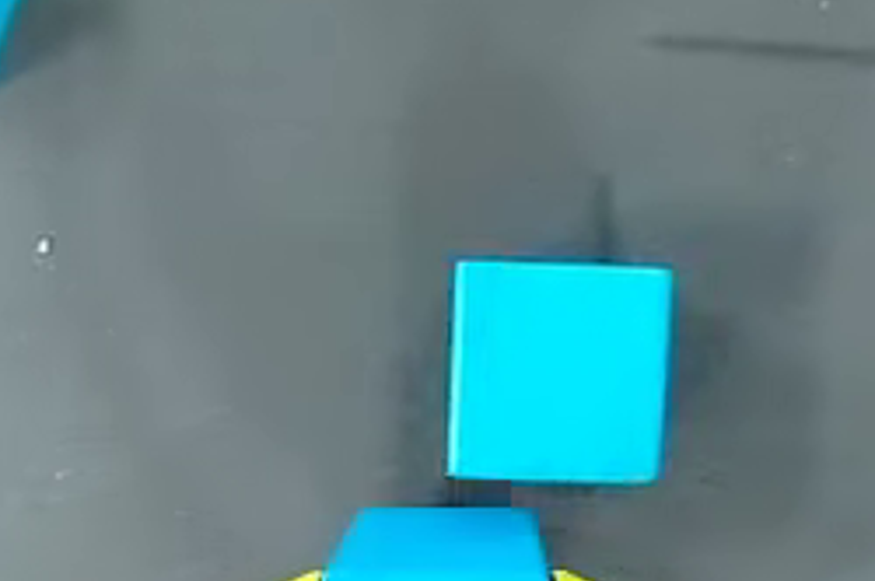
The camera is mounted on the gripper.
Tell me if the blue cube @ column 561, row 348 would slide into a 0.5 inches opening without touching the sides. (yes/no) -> No.
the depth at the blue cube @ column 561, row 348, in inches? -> 3.8
